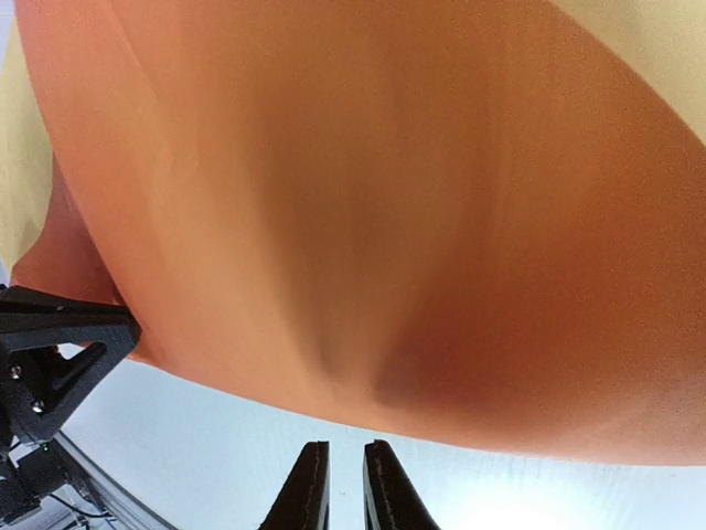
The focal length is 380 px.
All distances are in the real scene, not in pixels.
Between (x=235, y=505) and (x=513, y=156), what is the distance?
0.724 feet

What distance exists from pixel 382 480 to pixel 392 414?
4.1cm

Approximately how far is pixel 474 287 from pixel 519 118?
4.2 cm

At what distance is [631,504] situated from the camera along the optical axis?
0.082 metres

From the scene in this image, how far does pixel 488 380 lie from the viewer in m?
0.096

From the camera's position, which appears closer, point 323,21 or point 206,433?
point 323,21

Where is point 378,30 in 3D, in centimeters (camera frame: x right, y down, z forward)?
(0.8, -5.8, 8.2)

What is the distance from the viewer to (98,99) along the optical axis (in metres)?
0.139

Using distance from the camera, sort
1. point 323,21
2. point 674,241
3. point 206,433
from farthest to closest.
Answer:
point 206,433, point 323,21, point 674,241

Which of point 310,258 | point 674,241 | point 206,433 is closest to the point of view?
point 674,241

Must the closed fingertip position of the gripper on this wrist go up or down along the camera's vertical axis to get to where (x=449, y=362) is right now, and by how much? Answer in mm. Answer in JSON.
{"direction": "up", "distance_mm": 25}

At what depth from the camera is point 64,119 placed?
0.522ft

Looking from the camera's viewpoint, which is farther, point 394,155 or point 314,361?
point 314,361

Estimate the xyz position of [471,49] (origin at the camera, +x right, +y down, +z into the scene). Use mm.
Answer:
(29, -50, 74)

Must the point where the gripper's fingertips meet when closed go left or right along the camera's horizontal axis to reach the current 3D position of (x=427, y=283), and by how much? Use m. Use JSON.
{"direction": "right", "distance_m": 0.019}

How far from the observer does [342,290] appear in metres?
0.108

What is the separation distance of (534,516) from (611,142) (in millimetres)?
118

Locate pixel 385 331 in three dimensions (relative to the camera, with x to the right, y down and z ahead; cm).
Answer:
(1.1, 1.9, 10.6)

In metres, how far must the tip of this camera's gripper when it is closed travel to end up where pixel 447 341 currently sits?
0.040

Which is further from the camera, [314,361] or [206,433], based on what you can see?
[206,433]

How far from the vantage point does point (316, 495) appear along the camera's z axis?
0.232 feet

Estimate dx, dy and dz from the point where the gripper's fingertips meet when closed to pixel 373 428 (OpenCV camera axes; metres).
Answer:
(0.007, 0.003, 0.025)

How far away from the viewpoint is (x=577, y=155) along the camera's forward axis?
71mm

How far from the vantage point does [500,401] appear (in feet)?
0.314

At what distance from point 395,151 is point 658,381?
0.093 meters

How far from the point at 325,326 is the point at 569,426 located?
0.259ft

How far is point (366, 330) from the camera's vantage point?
10.9 centimetres
